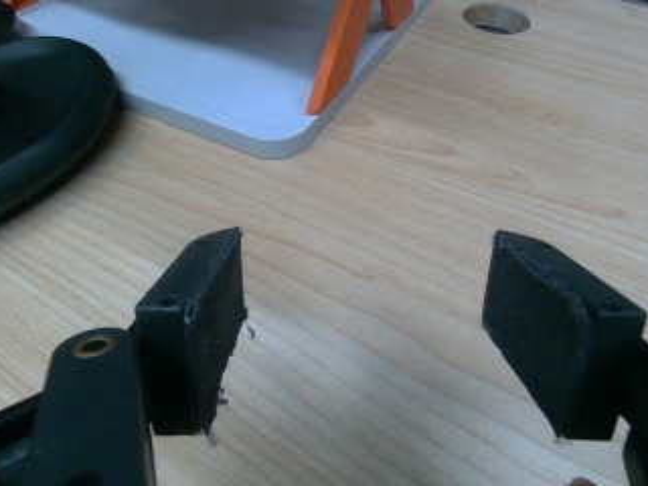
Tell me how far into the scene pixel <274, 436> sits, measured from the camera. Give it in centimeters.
14.5 centimeters
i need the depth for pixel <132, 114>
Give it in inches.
9.7 inches
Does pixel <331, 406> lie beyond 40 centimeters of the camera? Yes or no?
no
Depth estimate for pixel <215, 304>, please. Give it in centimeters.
7.9 centimeters
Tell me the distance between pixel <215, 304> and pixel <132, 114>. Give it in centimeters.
20.7 centimeters
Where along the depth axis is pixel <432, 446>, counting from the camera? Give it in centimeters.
14.4 centimeters
